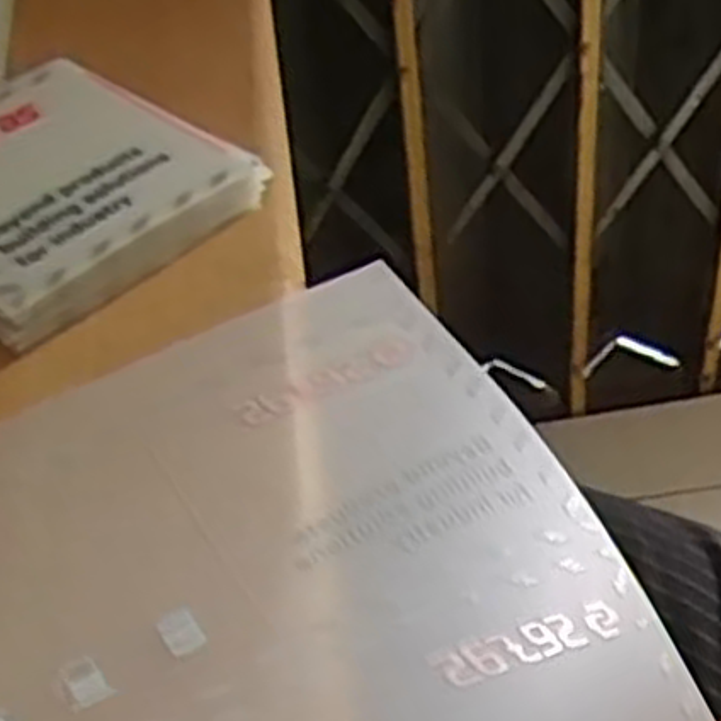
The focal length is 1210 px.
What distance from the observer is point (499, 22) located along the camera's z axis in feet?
3.52

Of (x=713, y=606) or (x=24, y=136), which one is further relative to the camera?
(x=713, y=606)

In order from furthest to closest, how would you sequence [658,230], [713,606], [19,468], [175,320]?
[658,230] → [713,606] → [175,320] → [19,468]

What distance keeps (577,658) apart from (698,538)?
0.25 m

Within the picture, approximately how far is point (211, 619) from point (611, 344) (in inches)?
46.56

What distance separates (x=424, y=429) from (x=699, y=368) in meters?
1.10

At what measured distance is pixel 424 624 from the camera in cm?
28.1

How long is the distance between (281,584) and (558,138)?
920 millimetres

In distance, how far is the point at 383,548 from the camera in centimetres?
30.4

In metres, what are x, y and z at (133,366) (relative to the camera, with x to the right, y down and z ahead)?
(-0.068, 0.003, 0.370)

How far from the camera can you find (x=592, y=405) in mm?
1403

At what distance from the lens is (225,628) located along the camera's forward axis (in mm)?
291

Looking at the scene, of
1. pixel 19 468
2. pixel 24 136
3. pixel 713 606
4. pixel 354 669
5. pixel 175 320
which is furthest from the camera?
pixel 713 606

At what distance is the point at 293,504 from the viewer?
1.056 feet

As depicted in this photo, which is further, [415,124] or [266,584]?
[415,124]

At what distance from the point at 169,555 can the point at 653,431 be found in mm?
1108

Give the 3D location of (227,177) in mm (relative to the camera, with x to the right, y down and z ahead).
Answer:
(-43, -58, 404)

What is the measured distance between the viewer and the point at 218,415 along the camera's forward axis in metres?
0.35

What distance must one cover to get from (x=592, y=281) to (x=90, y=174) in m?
0.93

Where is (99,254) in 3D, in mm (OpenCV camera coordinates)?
(-79, -31, 378)

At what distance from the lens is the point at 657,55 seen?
1114mm

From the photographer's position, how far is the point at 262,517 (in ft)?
1.05

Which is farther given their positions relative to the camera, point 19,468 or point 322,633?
point 19,468
